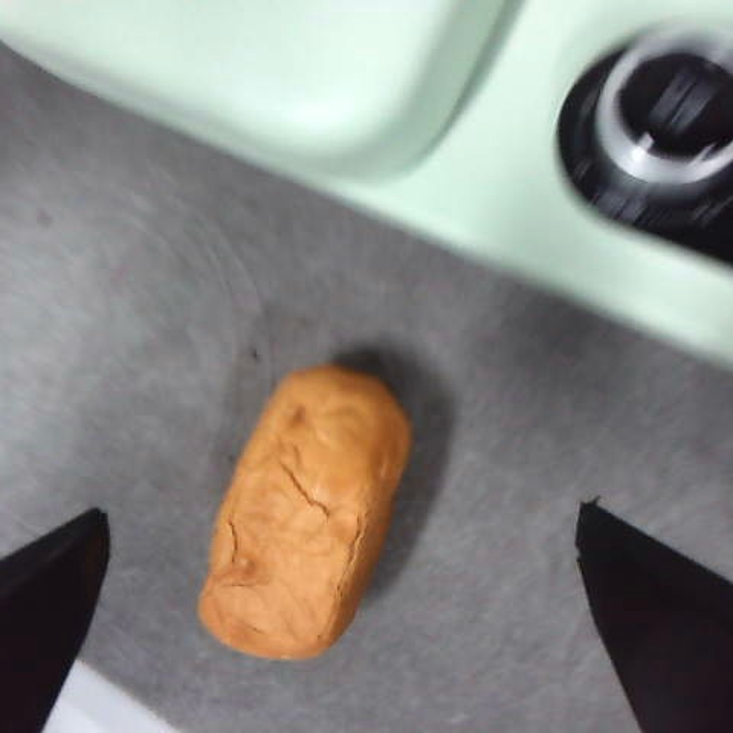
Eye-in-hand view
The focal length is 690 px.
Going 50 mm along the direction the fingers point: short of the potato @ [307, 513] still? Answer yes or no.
Yes.
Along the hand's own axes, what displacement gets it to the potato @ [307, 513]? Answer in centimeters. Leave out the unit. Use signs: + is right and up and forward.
[-1.1, -3.9, 6.3]
